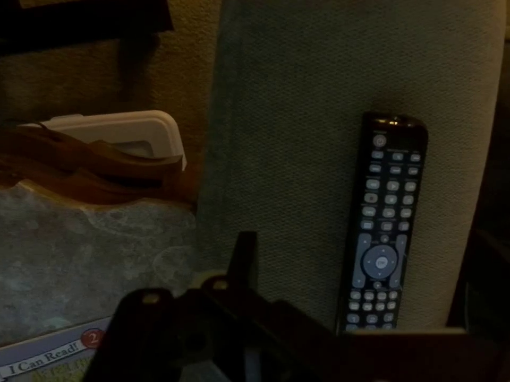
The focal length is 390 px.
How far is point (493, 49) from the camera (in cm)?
31.8
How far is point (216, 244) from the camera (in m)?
0.327
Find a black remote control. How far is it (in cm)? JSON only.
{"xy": [393, 138], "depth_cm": 26.1}
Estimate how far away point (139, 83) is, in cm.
92.2
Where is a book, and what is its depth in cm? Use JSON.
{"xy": [49, 358], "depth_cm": 42.9}
